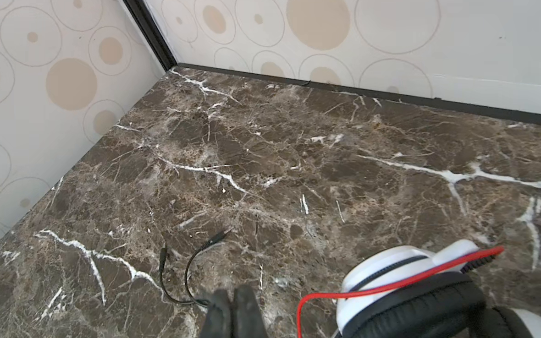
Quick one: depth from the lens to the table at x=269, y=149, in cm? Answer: 46.4 cm
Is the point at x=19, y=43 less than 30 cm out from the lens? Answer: nope
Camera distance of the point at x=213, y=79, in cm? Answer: 62.4 cm
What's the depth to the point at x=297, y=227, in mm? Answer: 382 mm
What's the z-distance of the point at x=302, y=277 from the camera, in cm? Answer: 34.8 cm
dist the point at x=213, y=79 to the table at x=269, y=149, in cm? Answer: 24.8 cm
